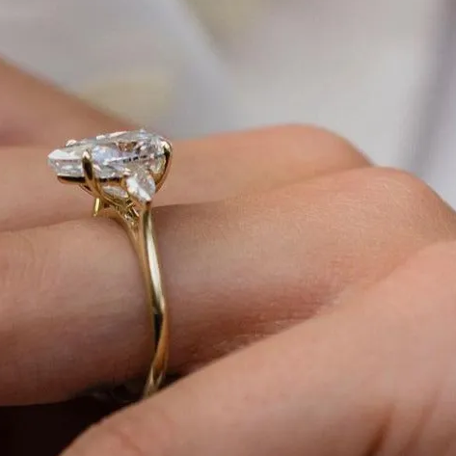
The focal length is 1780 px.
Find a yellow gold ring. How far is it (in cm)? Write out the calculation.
Pixel: (130, 206)
Endpoints: (106, 135), (161, 384)
Size in the image = sqrt((161 - 106)^2 + (384 - 135)^2) = 255 px
True size: about 2.3 cm
Depth = focal length * true size / size in the image = 1780 * 2.3 / 255 = 16.1 cm
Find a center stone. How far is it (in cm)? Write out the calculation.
Pixel: (113, 156)
Endpoints: (49, 161), (166, 152)
Size in the image = sqrt((166 - 49)^2 + (161 - 152)^2) = 117 px
True size: about 1.0 cm
Depth = focal length * true size / size in the image = 1780 * 1.0 / 117 = 15.2 cm
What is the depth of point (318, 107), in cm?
22.3
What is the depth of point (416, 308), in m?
0.153
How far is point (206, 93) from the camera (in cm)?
21.6
